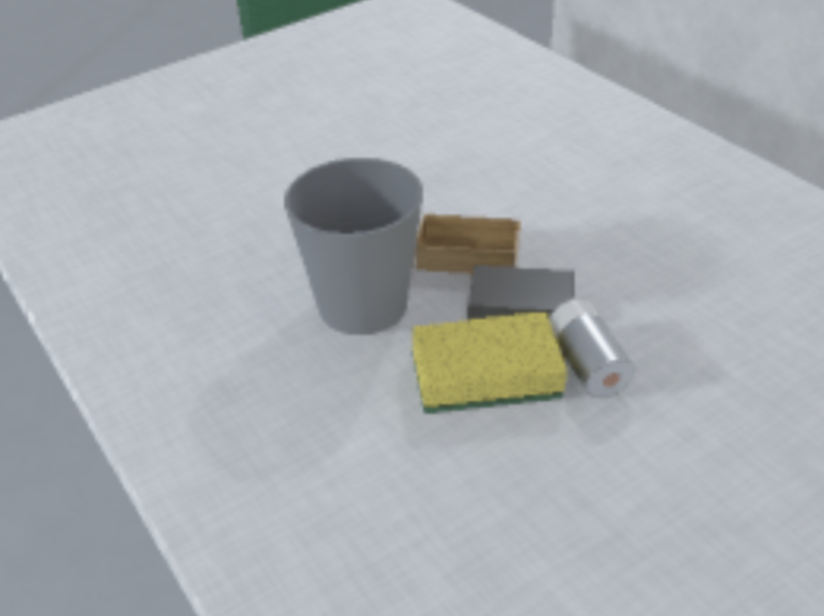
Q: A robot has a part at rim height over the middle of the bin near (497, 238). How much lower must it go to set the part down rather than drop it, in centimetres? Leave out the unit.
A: 2.0
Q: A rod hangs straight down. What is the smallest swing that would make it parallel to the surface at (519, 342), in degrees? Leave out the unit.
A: 90
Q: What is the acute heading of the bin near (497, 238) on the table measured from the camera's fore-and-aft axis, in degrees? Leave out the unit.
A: 79
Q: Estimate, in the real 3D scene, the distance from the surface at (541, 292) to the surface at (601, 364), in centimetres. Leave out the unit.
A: 9.5
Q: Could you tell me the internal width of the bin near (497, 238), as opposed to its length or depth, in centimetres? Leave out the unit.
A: 3.9
